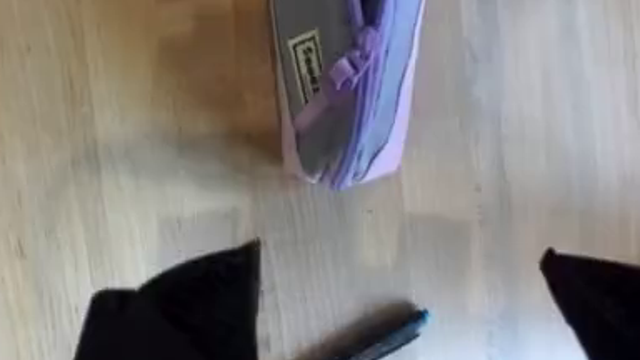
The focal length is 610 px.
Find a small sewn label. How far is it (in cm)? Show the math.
Position in the image: (307, 54)
Endpoints: (302, 34), (316, 92)
Size in pixels = √((316 − 302)² + (92 − 34)²) = 60 px
Actual size ≈ 3.2 cm
Distance from the camera = focal length × actual size ÷ size in pixels = 610 × 3.2 ÷ 60 = 32.5 cm
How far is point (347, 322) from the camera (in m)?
0.383
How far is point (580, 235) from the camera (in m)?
0.382
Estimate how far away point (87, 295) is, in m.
0.380
